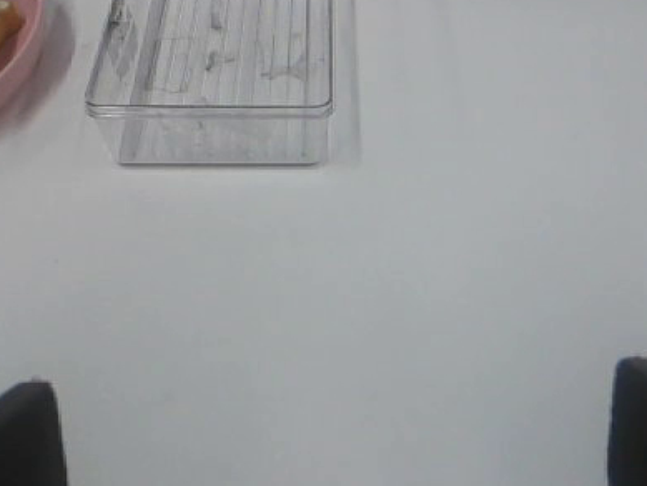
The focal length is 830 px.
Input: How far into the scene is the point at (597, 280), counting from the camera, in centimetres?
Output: Roughly 42.3 centimetres.
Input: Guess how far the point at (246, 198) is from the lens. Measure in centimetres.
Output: Roughly 45.7 centimetres from the viewpoint.
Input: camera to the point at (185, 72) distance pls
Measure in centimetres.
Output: 52.0 centimetres from the camera.
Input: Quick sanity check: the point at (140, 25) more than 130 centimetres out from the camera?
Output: Nope
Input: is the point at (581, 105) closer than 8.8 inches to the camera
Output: Nope
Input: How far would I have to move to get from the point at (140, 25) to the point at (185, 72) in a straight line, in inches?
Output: Around 2.0 inches, point to point.
